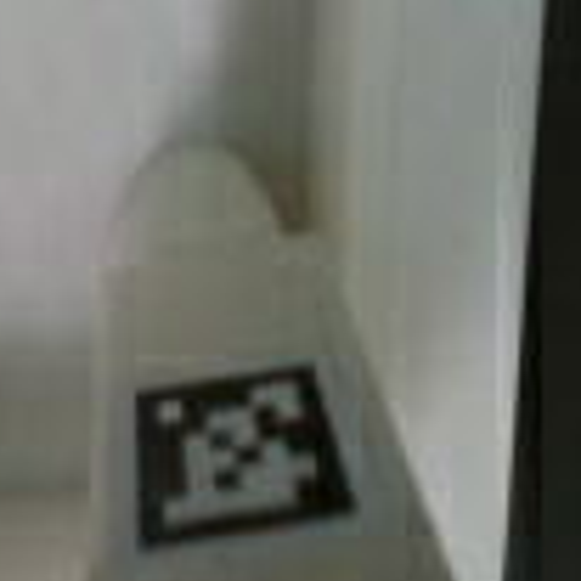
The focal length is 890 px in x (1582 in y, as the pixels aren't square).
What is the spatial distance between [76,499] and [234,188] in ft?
0.138

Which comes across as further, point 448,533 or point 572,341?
point 572,341

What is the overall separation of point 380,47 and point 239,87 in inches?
1.19

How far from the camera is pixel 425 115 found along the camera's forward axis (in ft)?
0.421

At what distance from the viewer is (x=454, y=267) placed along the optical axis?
0.439ft

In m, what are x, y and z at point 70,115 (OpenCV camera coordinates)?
(-0.036, -0.016, 0.141)

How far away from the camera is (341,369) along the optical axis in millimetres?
103

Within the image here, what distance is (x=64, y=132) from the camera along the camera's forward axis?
14.2 centimetres

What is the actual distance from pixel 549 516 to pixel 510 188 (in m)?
0.060

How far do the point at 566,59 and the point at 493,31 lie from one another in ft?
0.134

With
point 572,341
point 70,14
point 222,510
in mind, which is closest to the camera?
point 222,510

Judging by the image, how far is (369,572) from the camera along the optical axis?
0.081 m

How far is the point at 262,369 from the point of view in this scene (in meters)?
0.102

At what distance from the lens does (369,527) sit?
3.33 inches

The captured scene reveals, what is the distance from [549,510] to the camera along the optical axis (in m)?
0.180

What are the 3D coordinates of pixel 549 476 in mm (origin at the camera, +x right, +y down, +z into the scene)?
(49, 20, 179)

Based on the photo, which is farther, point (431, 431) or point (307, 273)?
point (431, 431)

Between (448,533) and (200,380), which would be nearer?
(200,380)

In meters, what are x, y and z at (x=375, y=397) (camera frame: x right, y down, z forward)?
(0.009, 0.006, 0.100)

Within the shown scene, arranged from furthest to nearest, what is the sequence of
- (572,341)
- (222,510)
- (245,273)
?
(572,341) > (245,273) > (222,510)

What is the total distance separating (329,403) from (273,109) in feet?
0.187

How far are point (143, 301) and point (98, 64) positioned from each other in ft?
0.124

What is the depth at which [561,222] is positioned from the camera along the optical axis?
0.169m
